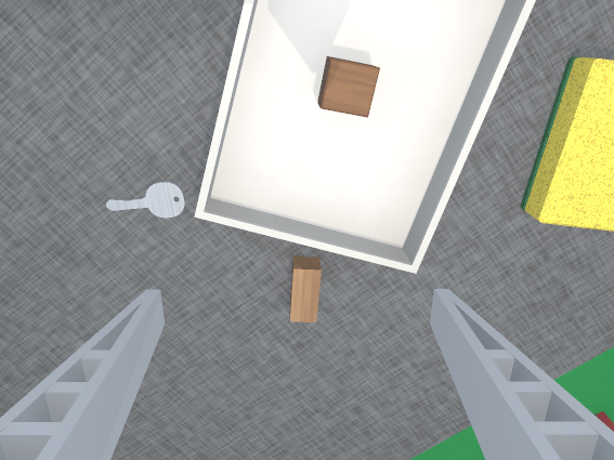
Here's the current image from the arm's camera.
1. How far off is the block at (304, 289) from the hand's fingertips? Roughly is fine.
around 214 millimetres
2. Would a 300 millimetres advance of the TCP along its approach vector fall short of the key?
no
3. In tool terms, how much left/right and up/down until the tool tip points at the tray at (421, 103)? Roughly is fine.
85 millimetres right, 26 millimetres up
4. How long is a straight line from the fingertips to the sponge at (590, 149)? Roughly is fine.
around 262 millimetres
5. To center the block at (348, 87) on the gripper's axis, what sideways and vertical motion is required? Roughly is fine.
31 millimetres right, 40 millimetres up
6. From the fingertips, how would one move along the gripper's axes to arrive at pixel (381, 417)? Roughly is fine.
78 millimetres right, 256 millimetres down, 206 millimetres forward
